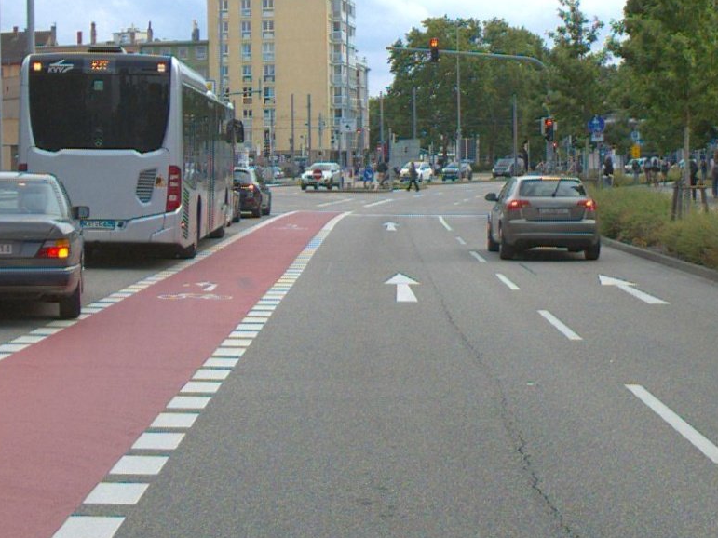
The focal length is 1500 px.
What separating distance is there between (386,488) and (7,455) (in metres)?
2.12

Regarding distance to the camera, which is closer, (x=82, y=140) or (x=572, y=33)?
(x=82, y=140)

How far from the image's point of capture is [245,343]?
43.8 feet

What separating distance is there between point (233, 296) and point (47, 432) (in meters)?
9.54

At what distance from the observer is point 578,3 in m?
41.9

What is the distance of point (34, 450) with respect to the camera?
834cm

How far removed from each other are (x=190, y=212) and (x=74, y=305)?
9.24m

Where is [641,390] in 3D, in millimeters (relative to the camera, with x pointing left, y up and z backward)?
(-1985, -810, -10676)

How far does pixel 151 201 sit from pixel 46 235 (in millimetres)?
8715

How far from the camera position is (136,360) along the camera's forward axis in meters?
12.1

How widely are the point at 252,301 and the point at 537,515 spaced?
436 inches

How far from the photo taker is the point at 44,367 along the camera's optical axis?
37.9 ft

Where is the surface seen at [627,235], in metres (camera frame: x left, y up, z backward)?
(-5.57, 0.66, -31.27)

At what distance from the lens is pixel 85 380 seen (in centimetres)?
1096

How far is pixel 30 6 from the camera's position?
32436 mm

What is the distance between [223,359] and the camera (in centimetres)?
1225

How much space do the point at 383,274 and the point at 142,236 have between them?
3.74 m

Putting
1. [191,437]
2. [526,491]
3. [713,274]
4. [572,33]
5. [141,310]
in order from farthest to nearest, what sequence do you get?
[572,33]
[713,274]
[141,310]
[191,437]
[526,491]

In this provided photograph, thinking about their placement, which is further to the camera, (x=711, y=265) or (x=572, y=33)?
(x=572, y=33)

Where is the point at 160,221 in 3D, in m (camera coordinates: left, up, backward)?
(3.03, 0.68, -22.94)

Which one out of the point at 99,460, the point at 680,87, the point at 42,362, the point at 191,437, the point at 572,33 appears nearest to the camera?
the point at 99,460

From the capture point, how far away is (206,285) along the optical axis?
1999 centimetres
